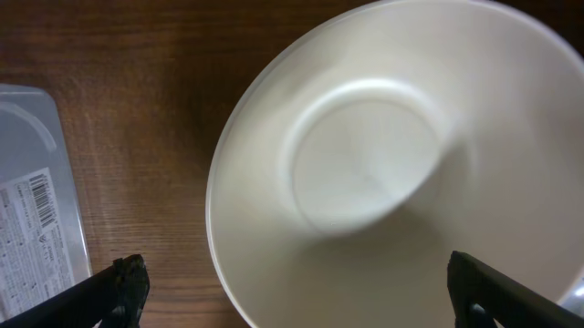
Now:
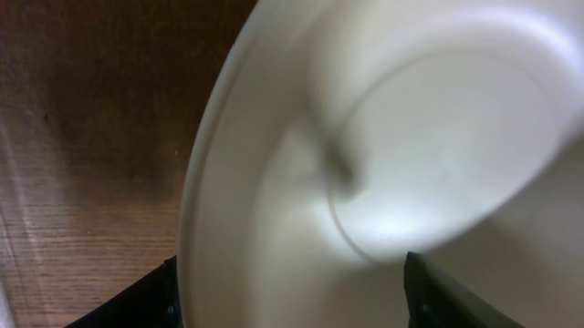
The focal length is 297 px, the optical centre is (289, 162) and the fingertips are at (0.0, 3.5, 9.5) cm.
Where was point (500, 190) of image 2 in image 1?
[406, 186]
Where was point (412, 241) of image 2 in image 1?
[351, 221]
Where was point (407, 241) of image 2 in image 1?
[346, 221]
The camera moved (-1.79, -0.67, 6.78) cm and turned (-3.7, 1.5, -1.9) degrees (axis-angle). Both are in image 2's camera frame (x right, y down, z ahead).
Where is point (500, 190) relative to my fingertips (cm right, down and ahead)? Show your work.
Same point in image 1: (406, 186)
Lens distortion: small
With the camera's turn undone = (406, 186) rotated by (3.7, -1.5, 1.9) degrees = (396, 170)
Disparity in x = 396 - 500 = -104 px
Pixels from centre = 396 - 289 = 107 px
Depth = (focal length * move right - pixels from centre * move ahead) / disparity = (297 * (-1.79) - 107 * 6.78) / (-104) = (-531.63 - 725.46) / (-104) = -1257.09 / (-104) = 12.1 cm
Right of the camera = (x - centre x) * depth / focal length = (500 - 289) * 12.1 / 297 = 8.6 cm
Down from the camera = (y - centre y) * depth / focal length = (190 - 162) * 12.1 / 297 = 1.1 cm
Offset = (right, down, depth) - fingertips = (8.6, 1.1, 12.1) - (0.0, 3.5, 9.5) = (8.6, -2.4, 2.6) cm
Between the fingers? no
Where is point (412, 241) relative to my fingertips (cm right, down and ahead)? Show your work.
Same point in image 1: (351, 221)
Lens distortion: small
With the camera's turn undone = (351, 221) rotated by (3.7, -1.5, 1.9) degrees = (341, 203)
Disparity in x = 341 - 412 = -71 px
Pixels from centre = 341 - 289 = 52 px
Depth = (focal length * move right - pixels from centre * move ahead) / disparity = (297 * (-1.79) - 52 * 6.78) / (-71) = (-531.63 - 352.56) / (-71) = -884.19 / (-71) = 12.5 cm
Right of the camera = (x - centre x) * depth / focal length = (412 - 289) * 12.5 / 297 = 5.2 cm
Down from the camera = (y - centre y) * depth / focal length = (241 - 162) * 12.5 / 297 = 3.3 cm
Offset = (right, down, depth) - fingertips = (5.2, 3.3, 12.5) - (0.0, 3.5, 9.5) = (5.2, -0.2, 3.0) cm
Between the fingers? no
